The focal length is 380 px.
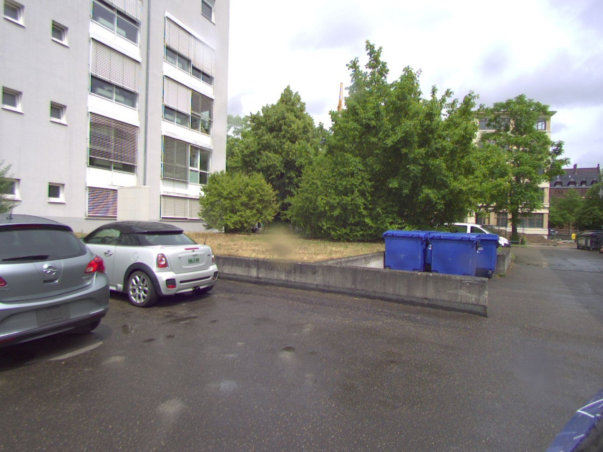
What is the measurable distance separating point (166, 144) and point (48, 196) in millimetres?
8816

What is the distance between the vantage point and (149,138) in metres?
19.0

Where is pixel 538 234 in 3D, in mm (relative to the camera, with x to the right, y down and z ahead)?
(33816, 1121, 56228)

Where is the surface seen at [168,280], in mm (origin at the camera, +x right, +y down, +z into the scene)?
(-2247, 877, 6324)

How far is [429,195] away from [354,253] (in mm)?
5846

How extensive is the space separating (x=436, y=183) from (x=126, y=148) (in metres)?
14.9

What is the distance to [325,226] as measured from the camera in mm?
15829

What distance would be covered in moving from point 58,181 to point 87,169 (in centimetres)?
150

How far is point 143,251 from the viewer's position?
20.9ft

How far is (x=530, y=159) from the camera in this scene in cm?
3754

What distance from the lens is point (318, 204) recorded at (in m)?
16.1

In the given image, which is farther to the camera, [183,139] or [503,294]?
[183,139]

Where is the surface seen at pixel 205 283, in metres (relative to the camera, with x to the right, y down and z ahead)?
(-1.79, 1.02, 7.01)

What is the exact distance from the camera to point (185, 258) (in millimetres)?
6708

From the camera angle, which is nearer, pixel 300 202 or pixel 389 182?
pixel 389 182

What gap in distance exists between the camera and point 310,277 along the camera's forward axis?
760cm

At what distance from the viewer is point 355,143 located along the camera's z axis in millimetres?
16582

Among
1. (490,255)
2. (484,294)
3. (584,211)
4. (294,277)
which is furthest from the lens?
(584,211)

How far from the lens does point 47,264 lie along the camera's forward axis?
3825mm

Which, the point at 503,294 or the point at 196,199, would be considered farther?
the point at 196,199

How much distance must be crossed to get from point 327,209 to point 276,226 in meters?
18.8

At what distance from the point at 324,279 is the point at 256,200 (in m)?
11.7

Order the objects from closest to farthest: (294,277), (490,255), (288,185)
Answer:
(294,277) < (490,255) < (288,185)
